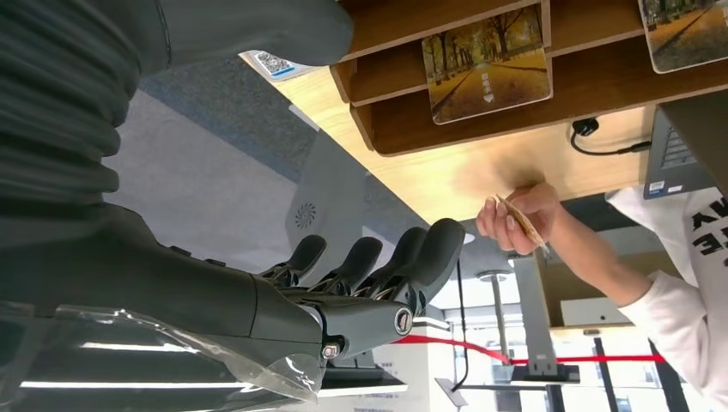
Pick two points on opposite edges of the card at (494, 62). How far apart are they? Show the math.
Physical size: about 5.3 cm
Edge pixels: (428, 78), (543, 51)
Size in the image = sqrt((543 - 428)^2 + (78 - 51)^2) = 118 px
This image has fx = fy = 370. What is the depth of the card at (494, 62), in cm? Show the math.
Depth = focal length * physical size / size in the image = 370 * 5.3 / 118 = 16.6 cm
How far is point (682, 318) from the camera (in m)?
0.601
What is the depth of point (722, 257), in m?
0.614
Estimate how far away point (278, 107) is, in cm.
152.9
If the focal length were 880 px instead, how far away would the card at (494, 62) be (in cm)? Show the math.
Depth = focal length * physical size / size in the image = 880 * 5.3 / 118 = 39.5 cm
